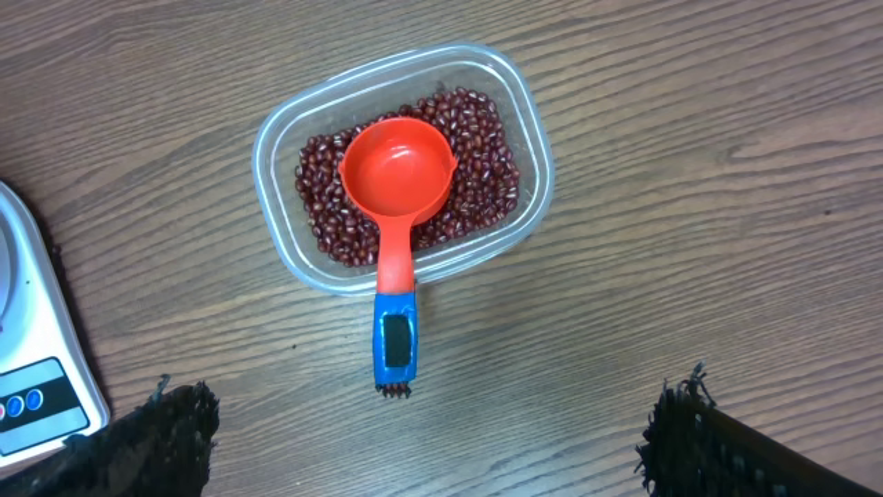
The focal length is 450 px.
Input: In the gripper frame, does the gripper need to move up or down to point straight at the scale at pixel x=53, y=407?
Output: Shift down.
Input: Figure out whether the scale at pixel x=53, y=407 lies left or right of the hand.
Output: Should be left.
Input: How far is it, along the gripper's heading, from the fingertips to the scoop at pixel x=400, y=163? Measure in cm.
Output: 20.0 cm from the fingertips.
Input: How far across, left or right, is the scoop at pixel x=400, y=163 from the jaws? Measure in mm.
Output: Around 24 mm left.
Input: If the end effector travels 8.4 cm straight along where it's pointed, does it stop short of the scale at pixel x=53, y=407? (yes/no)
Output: Yes
